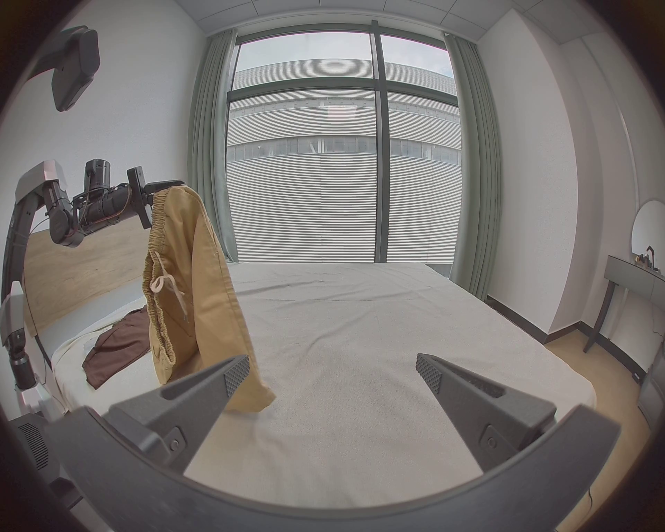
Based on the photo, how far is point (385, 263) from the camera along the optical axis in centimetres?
143.1

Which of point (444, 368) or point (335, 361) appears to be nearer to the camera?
point (444, 368)

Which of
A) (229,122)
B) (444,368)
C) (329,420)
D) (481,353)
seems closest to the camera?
(444,368)

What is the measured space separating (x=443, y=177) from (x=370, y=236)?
835 mm

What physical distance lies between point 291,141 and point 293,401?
1693 millimetres

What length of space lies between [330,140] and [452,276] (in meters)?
1.588

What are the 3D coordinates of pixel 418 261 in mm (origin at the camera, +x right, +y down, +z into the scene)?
(760, -40, 1490)

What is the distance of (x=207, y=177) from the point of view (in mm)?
1214

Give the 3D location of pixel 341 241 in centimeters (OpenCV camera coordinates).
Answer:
(8.1, -21.2, 155.4)

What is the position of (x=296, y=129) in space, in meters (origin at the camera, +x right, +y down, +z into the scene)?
(-0.302, -1.159, 1.289)

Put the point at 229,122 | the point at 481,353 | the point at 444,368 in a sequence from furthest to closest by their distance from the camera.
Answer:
1. the point at 229,122
2. the point at 481,353
3. the point at 444,368

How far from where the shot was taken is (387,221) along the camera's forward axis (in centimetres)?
140.4

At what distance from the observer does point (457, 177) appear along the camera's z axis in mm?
1274

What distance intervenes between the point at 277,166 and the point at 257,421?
5.310ft

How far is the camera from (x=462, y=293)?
82.9cm

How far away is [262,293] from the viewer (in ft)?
2.889

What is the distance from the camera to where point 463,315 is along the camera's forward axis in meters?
0.626

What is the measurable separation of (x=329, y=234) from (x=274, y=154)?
2.767ft

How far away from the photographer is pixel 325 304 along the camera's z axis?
77.4 centimetres

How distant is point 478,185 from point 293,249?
5.594 ft

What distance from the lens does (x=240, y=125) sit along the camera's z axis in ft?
4.107

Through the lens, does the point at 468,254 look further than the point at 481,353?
Yes

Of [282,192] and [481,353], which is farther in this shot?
[282,192]
